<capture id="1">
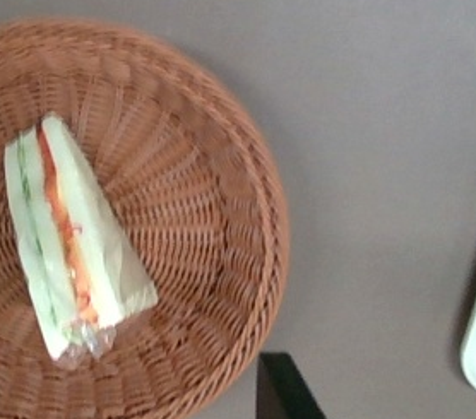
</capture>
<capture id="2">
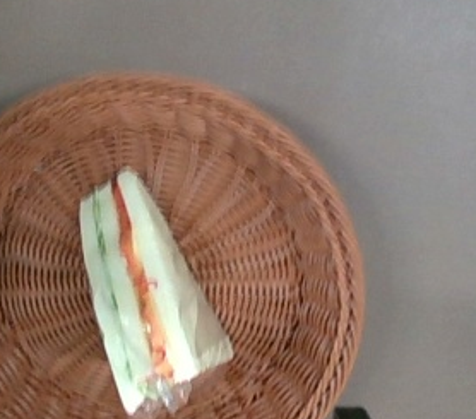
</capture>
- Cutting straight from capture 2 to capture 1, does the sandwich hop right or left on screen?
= left
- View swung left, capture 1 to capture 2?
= yes
